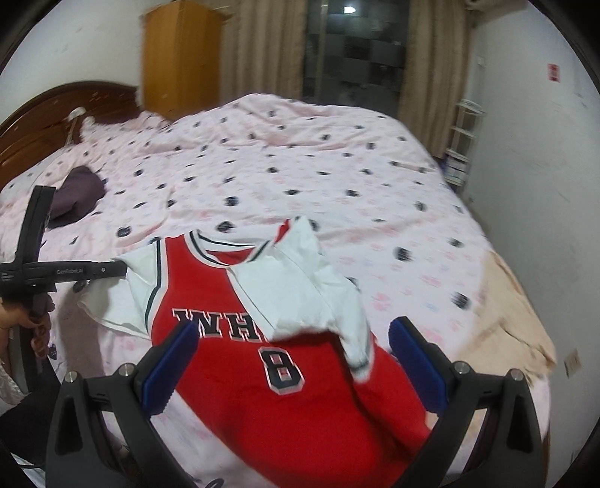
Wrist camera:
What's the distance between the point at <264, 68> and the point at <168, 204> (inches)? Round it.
79 in.
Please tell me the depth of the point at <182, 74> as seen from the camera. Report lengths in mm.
1291 mm.
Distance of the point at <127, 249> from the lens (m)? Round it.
0.30 m.
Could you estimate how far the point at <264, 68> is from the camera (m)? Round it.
1.63 m.
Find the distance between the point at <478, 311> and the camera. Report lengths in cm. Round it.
24 cm.
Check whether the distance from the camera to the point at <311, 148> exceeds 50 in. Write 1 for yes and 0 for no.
0
